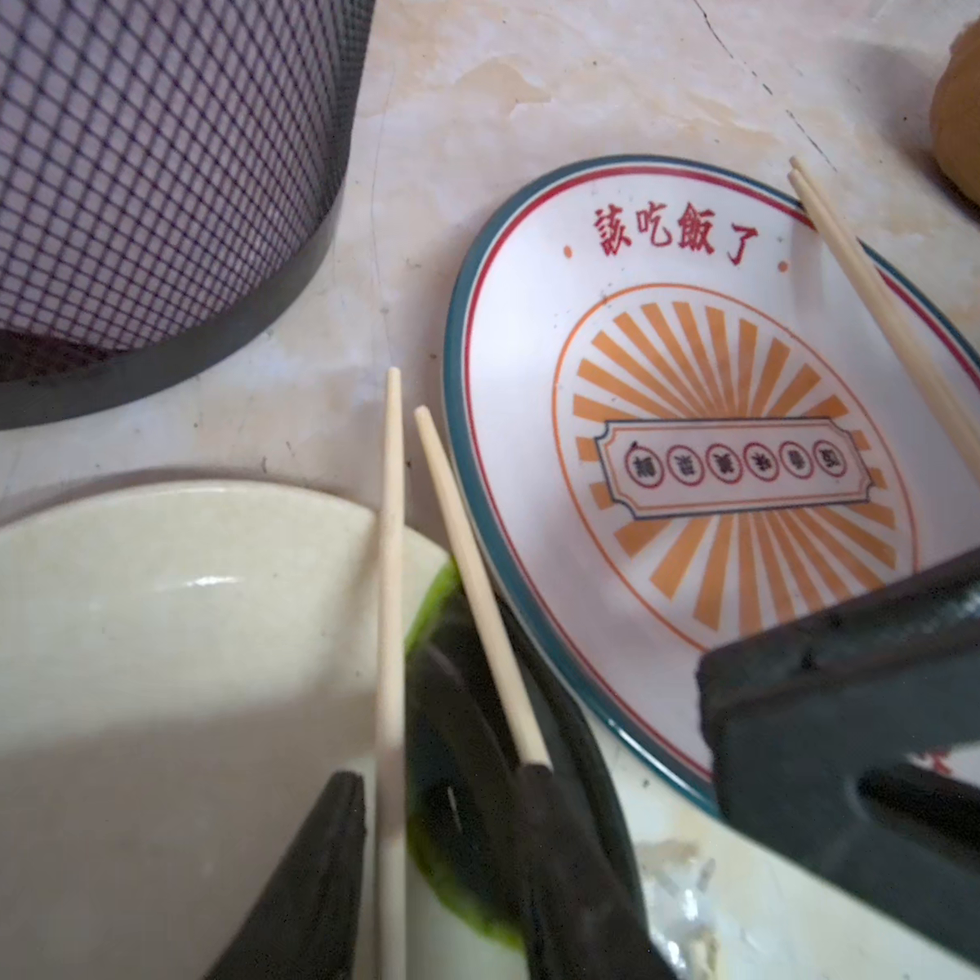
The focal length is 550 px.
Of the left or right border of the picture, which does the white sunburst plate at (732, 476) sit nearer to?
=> right
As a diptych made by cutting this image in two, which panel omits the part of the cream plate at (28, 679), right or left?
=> right
